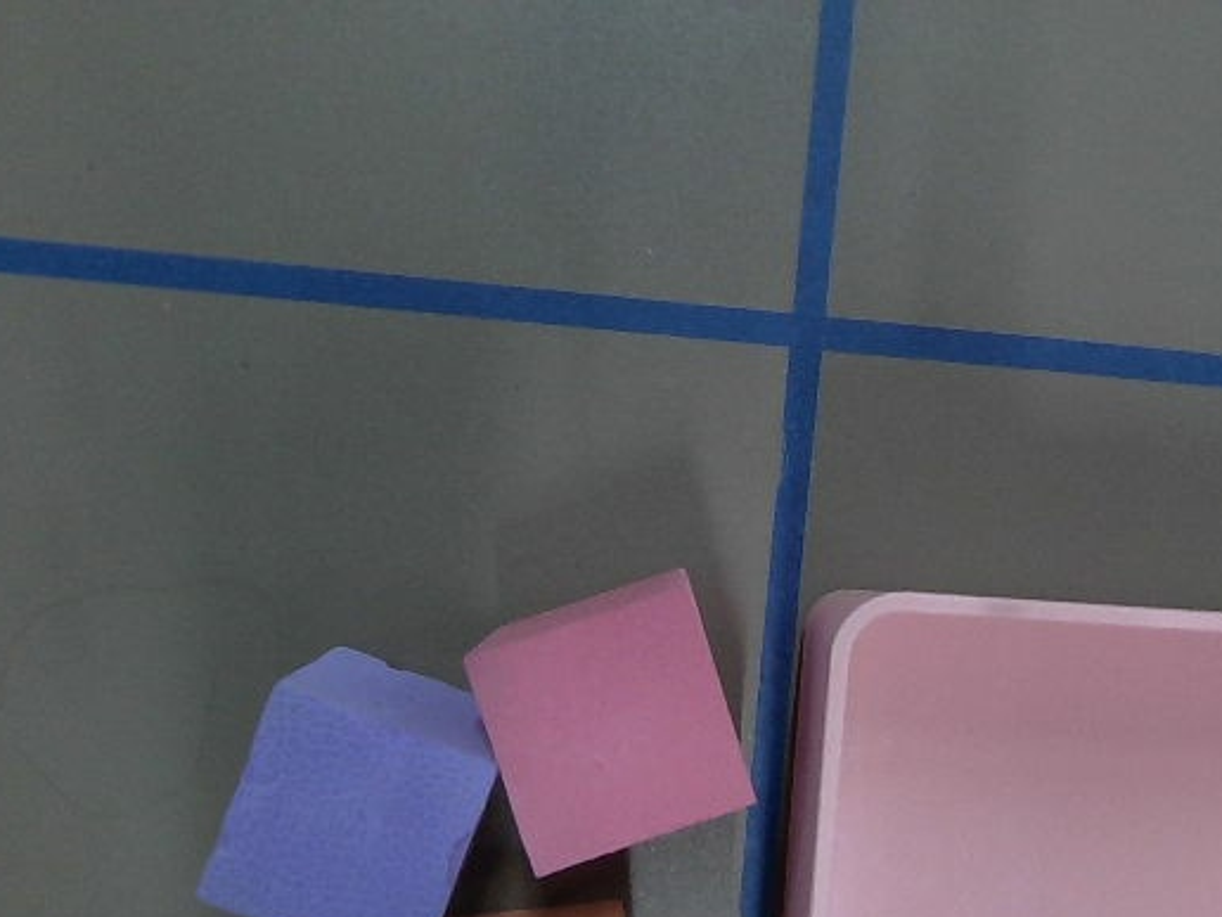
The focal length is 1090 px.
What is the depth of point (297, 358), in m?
0.328
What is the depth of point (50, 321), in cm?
32.2
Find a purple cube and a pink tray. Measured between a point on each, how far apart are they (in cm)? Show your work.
Purple cube: pixel (365, 783), depth ≈ 28.0 cm
Pink tray: pixel (1135, 866), depth ≈ 35.1 cm
Offset across the image ≈ 22.8 cm
Depth offset = 35.1 - 28.0 = 7.1 cm
Total distance = √(offset across the image² + depth offset²) = √(22.8² + 7.1²) = 23.9 cm
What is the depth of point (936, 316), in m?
0.338
